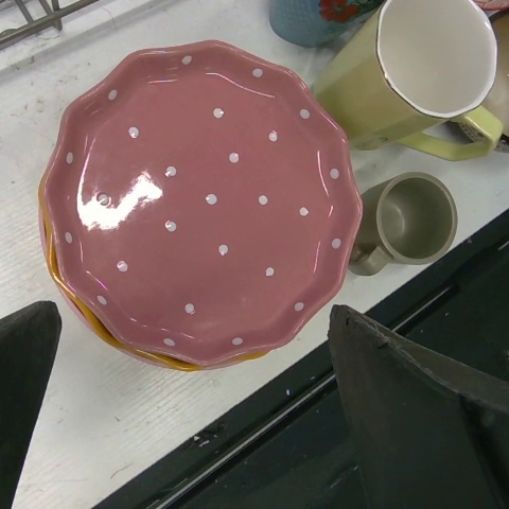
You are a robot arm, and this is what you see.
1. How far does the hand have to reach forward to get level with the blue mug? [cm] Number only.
25.1
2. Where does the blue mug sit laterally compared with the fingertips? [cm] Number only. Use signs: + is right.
7.3
